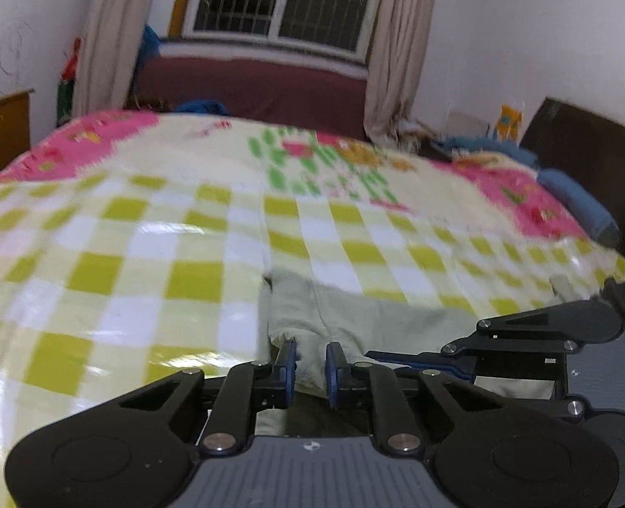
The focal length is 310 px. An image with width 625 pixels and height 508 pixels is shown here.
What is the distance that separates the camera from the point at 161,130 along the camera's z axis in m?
0.80

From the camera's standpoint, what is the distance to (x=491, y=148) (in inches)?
48.26

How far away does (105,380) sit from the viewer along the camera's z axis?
181 mm

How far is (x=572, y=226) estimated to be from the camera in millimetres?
732

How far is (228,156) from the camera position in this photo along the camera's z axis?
2.164ft

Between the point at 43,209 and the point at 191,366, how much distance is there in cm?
36.8

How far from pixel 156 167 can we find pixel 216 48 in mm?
1808

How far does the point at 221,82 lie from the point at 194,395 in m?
2.09

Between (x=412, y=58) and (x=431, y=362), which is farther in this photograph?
(x=412, y=58)

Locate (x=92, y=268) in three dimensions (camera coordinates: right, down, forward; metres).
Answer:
(-0.222, 0.011, 0.262)

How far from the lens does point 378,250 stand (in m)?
0.46

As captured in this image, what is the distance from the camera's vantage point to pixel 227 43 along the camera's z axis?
1.76 m

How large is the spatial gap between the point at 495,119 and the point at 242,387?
2.28m

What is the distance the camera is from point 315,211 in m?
0.51

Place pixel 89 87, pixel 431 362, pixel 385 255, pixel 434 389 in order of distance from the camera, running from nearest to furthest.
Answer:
1. pixel 434 389
2. pixel 431 362
3. pixel 385 255
4. pixel 89 87

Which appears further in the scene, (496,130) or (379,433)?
(496,130)

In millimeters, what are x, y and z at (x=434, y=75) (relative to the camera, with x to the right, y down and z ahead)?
(922, -1372, 1991)

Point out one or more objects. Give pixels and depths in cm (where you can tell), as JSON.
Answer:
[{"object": "bed", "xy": [140, 244], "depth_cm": 30.8}, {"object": "dark headboard", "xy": [595, 160]}]
